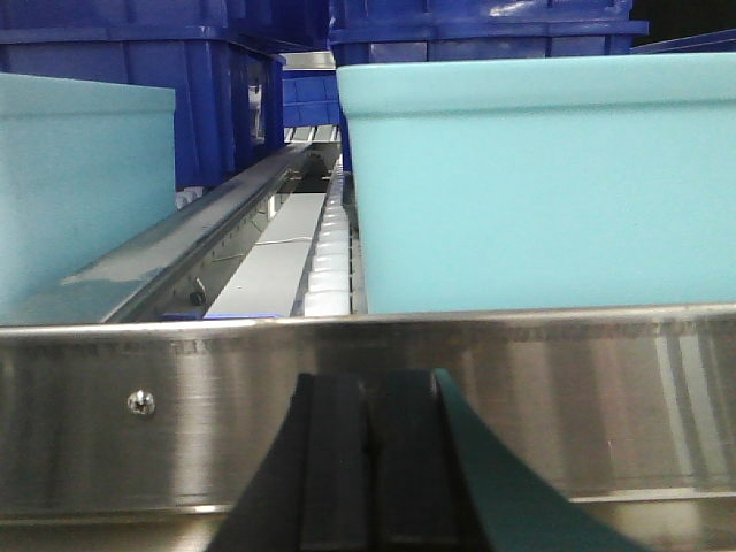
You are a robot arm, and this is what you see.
Of point column 101, row 329 and point column 369, row 27, the lower depth value goes to point column 101, row 329.
Out of point column 667, row 97 and point column 151, row 70, the one further from the camera is point column 151, row 70.
Of point column 216, row 403 and point column 243, row 18, the more remote from the camera is point column 243, row 18.
The distance from the camera to the rail seen at column 575, row 403 is 212 millimetres.
The camera is separated from point column 273, row 344 by 210 millimetres.
The straight-line distance between point column 151, row 70 and the rail seen at column 575, row 403 is 560 millimetres.
